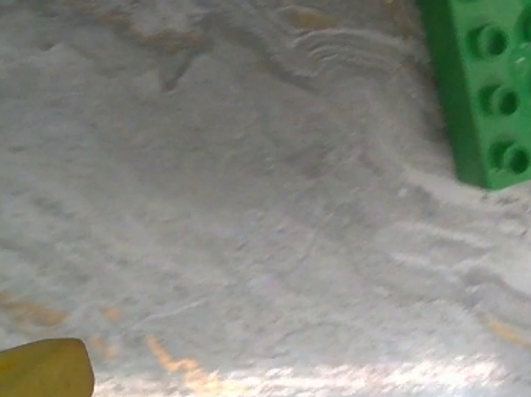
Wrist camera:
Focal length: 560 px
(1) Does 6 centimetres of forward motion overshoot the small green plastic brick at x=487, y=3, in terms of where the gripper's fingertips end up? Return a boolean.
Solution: False
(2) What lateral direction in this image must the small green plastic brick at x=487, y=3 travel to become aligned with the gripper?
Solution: Left.
